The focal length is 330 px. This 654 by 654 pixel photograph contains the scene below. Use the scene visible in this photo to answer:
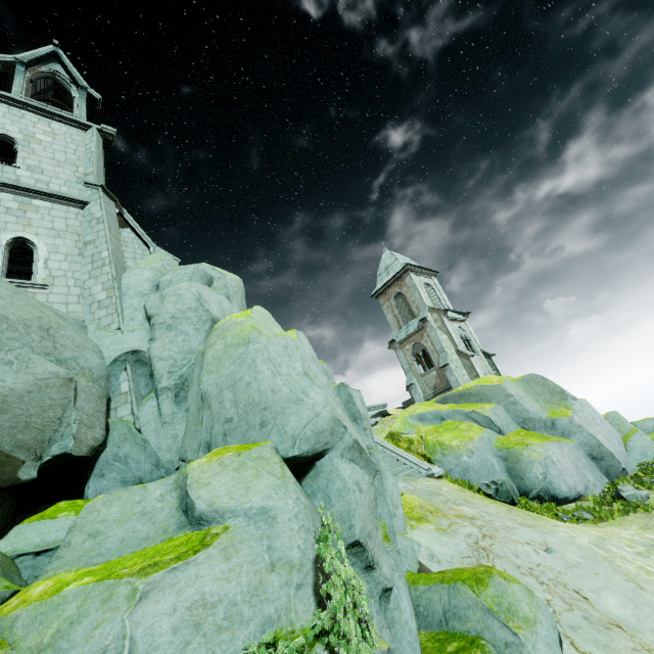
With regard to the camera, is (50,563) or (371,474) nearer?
(50,563)

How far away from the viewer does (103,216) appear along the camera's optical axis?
12.6m

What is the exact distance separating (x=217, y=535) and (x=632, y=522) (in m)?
16.3

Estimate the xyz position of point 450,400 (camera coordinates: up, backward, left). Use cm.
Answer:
(-510, -2283, -860)

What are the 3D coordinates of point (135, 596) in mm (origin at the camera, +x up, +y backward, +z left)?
(-2876, -3492, 2046)

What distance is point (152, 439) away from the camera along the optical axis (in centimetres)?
896

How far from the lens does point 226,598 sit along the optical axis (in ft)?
12.6

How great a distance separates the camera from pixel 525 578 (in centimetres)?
786

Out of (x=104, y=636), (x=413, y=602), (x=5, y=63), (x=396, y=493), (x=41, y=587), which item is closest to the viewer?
(x=104, y=636)

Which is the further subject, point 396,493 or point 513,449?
point 513,449

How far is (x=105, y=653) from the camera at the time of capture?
3201mm

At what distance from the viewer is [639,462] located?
1878 cm

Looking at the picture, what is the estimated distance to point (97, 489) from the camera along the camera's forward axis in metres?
7.13

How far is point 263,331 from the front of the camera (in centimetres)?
784

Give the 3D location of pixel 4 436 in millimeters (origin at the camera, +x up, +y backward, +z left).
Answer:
(-1823, -5426, 5349)

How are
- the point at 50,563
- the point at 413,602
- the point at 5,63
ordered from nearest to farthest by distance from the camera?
1. the point at 50,563
2. the point at 413,602
3. the point at 5,63

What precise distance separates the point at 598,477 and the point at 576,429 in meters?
2.45

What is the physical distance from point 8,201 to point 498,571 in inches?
723

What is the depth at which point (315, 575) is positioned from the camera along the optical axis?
180 inches

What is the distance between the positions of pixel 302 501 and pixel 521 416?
61.7 ft

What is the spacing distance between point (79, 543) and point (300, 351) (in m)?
4.92

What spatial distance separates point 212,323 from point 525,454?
51.0ft

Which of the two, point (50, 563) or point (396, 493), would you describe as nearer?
point (50, 563)
